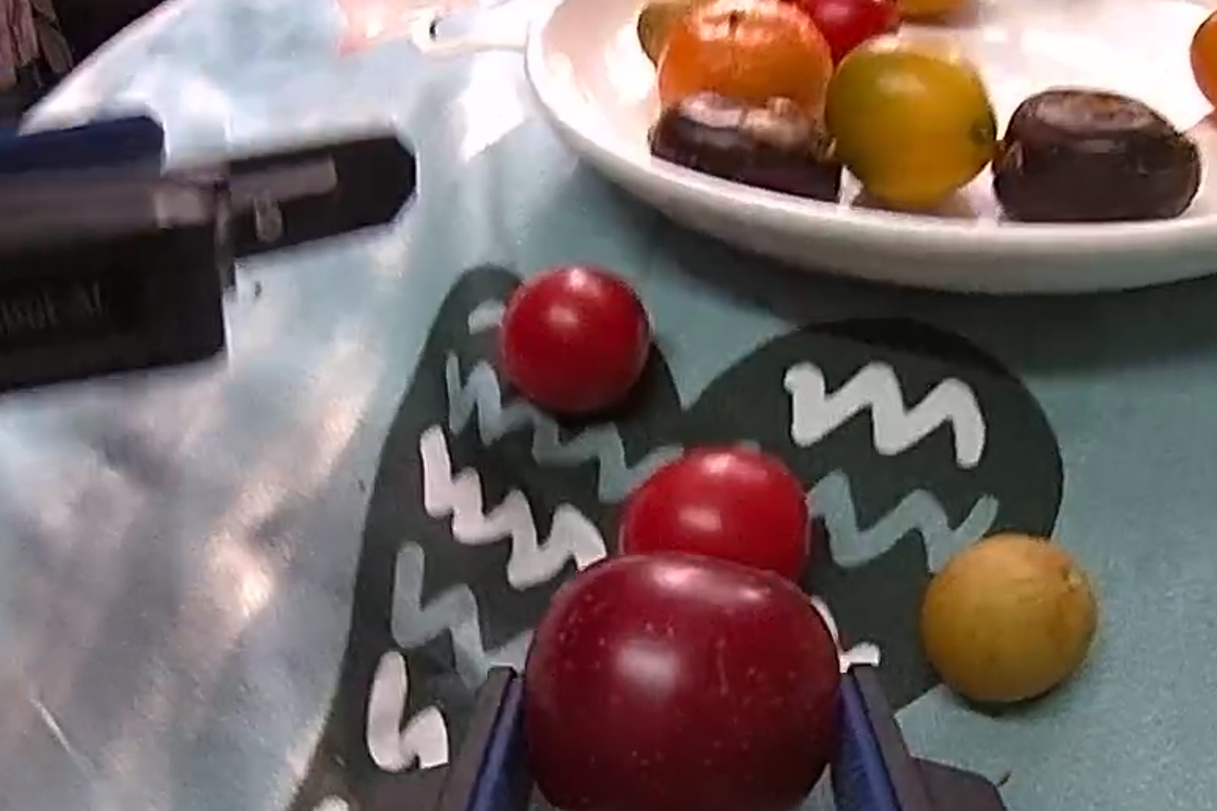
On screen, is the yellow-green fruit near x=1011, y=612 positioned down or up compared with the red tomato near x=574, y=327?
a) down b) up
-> a
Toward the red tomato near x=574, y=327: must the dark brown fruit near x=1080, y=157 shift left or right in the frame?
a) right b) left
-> b
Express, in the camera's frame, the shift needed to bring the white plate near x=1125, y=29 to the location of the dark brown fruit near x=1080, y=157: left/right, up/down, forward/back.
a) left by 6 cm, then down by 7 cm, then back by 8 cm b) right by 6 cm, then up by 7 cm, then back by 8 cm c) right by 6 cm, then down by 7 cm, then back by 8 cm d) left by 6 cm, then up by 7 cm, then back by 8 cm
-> a
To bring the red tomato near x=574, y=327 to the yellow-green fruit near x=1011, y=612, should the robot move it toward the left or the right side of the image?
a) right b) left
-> a
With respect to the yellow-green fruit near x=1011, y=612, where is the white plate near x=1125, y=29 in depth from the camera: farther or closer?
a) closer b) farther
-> b
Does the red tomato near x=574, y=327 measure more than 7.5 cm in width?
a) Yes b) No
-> b
